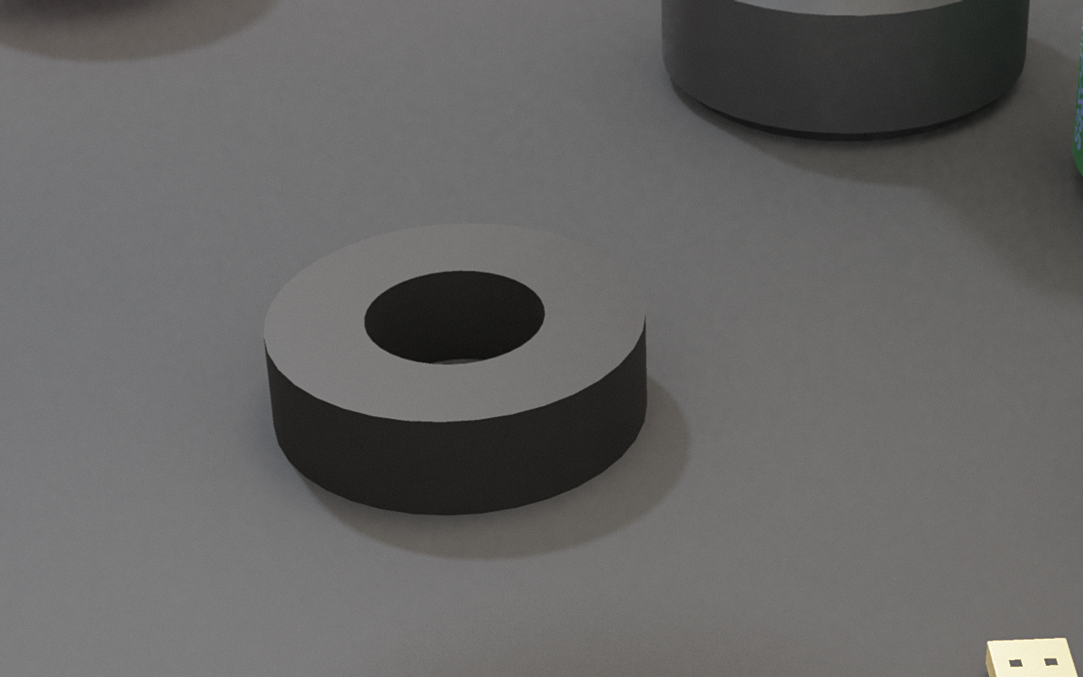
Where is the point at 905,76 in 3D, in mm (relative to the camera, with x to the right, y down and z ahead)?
(76, -54, 527)

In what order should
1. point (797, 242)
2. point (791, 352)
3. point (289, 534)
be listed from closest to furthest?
point (289, 534)
point (791, 352)
point (797, 242)

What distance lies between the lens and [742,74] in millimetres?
535

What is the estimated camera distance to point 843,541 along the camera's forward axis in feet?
1.370

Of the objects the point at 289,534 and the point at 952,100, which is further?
the point at 952,100

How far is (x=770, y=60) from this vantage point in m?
0.529

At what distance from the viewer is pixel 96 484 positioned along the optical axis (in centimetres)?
44.0

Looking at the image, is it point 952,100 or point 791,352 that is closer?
point 791,352

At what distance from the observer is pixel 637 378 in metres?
0.441

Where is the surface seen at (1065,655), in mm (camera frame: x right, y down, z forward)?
(79, 48, 381)

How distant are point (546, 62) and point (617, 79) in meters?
0.019

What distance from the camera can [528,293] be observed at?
17.91 inches

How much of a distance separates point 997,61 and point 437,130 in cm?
12.1

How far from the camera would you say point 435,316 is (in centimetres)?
46.5

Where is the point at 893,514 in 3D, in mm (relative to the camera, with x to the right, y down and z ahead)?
(59, 29, 424)

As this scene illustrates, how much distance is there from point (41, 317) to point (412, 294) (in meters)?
0.079

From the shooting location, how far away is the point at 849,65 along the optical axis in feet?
1.722

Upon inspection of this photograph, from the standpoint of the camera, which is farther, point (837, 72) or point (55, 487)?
point (837, 72)

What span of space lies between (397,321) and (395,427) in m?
0.044

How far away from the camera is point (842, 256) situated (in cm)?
49.7

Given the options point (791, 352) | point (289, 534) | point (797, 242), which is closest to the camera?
point (289, 534)

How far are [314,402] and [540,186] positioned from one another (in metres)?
0.115
